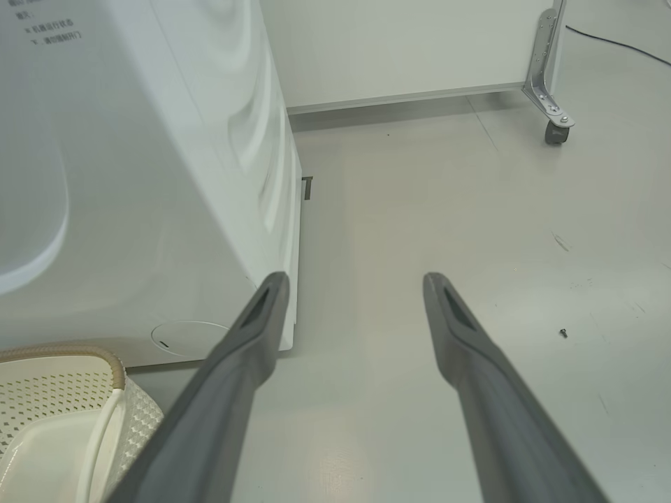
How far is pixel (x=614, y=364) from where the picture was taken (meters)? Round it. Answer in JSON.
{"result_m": 0.44}
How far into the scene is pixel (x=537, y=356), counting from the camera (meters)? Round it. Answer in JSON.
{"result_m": 0.46}
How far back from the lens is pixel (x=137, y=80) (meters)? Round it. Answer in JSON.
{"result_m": 0.22}
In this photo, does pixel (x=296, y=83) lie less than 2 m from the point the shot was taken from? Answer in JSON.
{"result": true}
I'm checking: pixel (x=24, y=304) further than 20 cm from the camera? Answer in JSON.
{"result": true}
